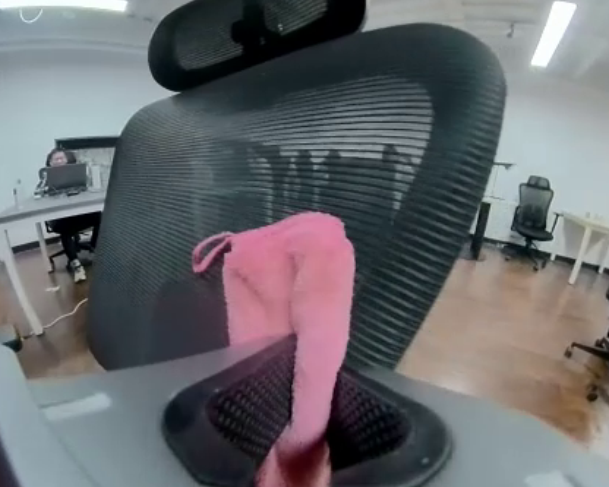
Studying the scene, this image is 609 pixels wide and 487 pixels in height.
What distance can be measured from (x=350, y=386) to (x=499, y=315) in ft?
6.139

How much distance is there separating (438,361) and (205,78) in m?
1.392

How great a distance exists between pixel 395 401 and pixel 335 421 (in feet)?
0.153

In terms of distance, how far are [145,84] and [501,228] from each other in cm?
529.7

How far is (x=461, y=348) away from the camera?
102.2 centimetres

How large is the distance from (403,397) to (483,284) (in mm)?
2285

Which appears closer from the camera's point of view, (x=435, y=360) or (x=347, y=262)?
(x=347, y=262)

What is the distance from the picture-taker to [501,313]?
124.9 cm

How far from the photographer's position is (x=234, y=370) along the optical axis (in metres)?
0.072

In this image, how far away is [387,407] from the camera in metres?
0.067

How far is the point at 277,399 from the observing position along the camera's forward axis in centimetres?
9.1

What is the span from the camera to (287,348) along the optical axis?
0.096 m

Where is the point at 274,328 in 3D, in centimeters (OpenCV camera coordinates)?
(-1.5, 4.3, 10.8)

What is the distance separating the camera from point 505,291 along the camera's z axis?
1.509 meters

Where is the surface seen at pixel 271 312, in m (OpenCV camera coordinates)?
(-0.017, 0.035, 0.109)

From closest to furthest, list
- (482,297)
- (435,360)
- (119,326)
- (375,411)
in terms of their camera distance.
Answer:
(375,411) → (119,326) → (435,360) → (482,297)

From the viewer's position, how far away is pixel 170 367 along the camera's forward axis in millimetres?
67

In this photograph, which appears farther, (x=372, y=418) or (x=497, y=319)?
(x=497, y=319)

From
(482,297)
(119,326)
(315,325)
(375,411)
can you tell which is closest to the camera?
(375,411)

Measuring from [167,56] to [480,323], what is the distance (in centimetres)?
187.5

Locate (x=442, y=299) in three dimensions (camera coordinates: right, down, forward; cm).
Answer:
(105.7, 44.1, 150.3)

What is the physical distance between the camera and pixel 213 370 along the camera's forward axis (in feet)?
0.228

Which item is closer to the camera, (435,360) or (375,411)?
(375,411)
